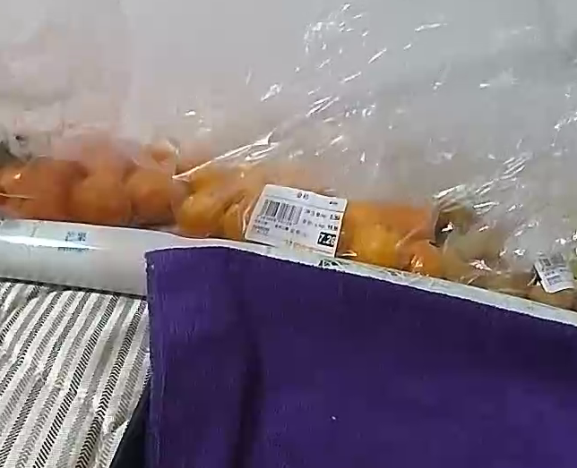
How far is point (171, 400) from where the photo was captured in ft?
0.546

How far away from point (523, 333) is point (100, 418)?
19.3 centimetres

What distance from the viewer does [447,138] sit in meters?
0.345

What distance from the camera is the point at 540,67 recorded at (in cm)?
34.7

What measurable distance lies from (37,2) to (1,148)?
0.389ft

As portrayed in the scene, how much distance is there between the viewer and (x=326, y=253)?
0.307m

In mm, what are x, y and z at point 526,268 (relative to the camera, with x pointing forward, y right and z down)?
(302, 138, 16)

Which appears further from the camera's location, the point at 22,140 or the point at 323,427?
the point at 22,140

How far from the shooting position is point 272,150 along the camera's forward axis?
354 mm

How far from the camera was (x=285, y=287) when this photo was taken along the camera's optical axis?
242 mm

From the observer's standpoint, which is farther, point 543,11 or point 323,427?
point 543,11

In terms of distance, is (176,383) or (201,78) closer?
(176,383)

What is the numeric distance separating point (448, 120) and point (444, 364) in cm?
17.5

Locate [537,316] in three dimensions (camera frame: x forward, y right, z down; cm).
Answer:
(25.7, 12.5, 3.8)

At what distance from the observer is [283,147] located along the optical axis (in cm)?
35.3

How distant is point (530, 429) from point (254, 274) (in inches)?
5.53

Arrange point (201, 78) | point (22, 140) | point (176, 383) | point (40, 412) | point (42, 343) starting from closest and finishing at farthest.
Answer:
point (176, 383), point (40, 412), point (42, 343), point (22, 140), point (201, 78)

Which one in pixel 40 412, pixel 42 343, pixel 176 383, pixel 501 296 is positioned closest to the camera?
pixel 176 383

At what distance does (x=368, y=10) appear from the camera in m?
0.330

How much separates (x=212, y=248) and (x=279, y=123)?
137 mm

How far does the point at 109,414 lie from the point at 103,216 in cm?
14.6

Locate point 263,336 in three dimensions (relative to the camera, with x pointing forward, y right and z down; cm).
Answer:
(23.3, -1.1, 4.3)

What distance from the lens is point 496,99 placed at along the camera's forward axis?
13.54 inches
